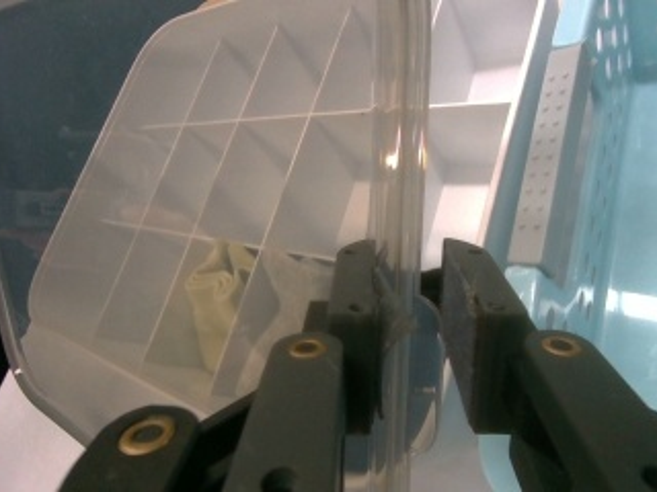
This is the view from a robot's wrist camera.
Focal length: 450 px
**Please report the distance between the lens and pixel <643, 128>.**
19 cm.

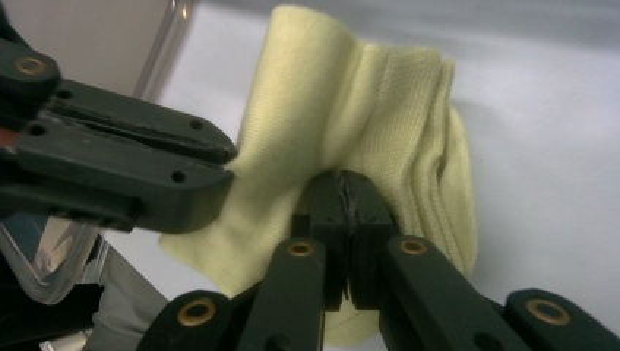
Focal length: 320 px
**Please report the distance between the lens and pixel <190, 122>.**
8 cm.

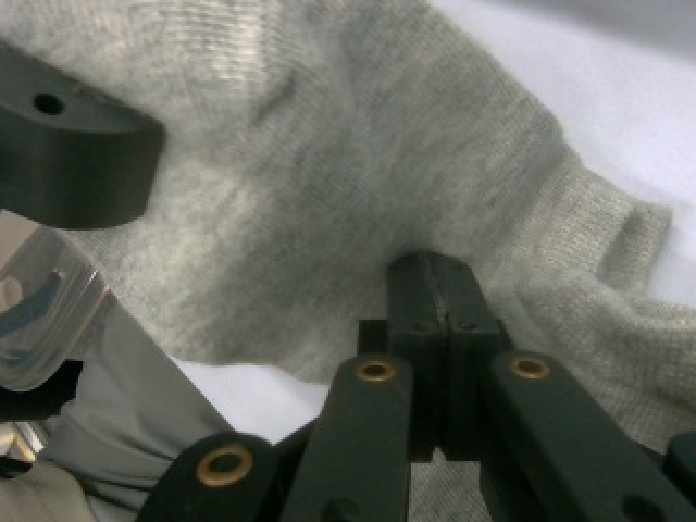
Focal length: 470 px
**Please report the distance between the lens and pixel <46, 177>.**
6 cm.

